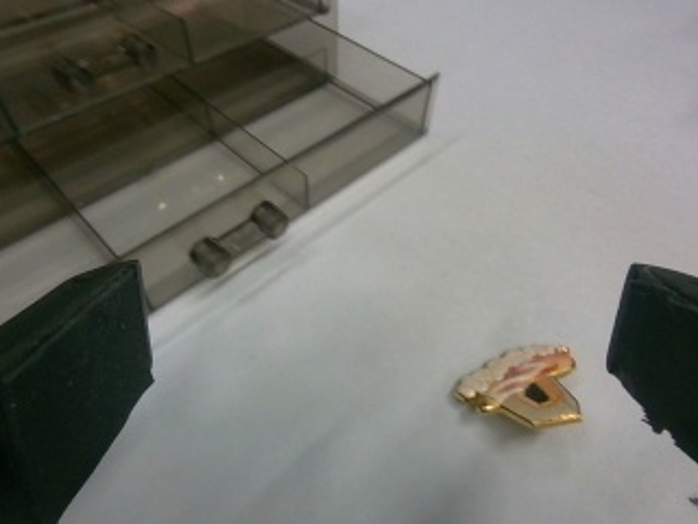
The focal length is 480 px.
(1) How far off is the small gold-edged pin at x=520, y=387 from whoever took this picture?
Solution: 0.139 metres
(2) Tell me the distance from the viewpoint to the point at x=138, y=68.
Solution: 0.175 metres
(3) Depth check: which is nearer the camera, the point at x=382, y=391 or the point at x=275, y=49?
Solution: the point at x=382, y=391
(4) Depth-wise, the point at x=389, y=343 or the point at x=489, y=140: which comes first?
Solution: the point at x=389, y=343
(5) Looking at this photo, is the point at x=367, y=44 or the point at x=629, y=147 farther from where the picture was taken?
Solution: the point at x=367, y=44
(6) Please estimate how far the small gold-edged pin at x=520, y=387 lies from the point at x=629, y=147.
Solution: 0.152 metres
